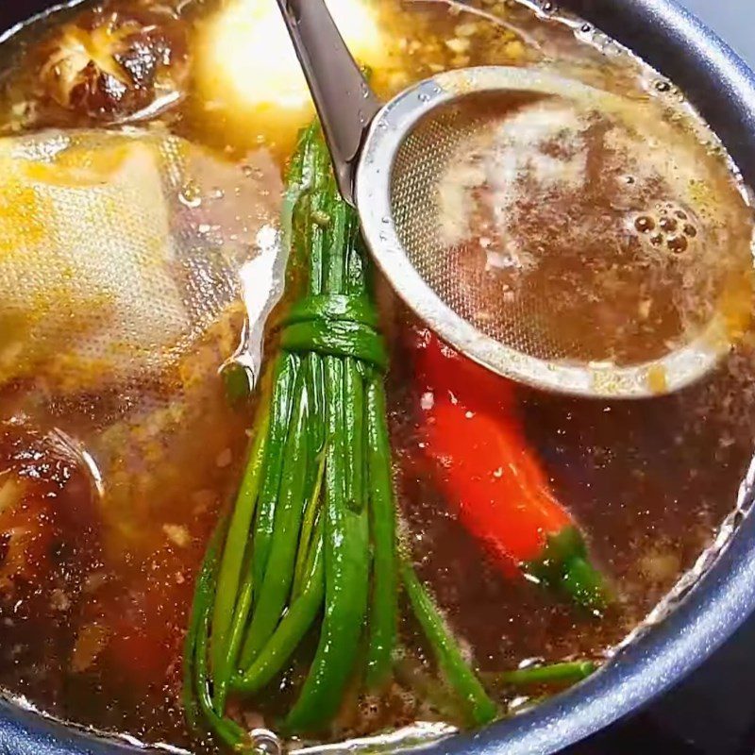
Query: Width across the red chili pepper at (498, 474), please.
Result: 2.4 cm
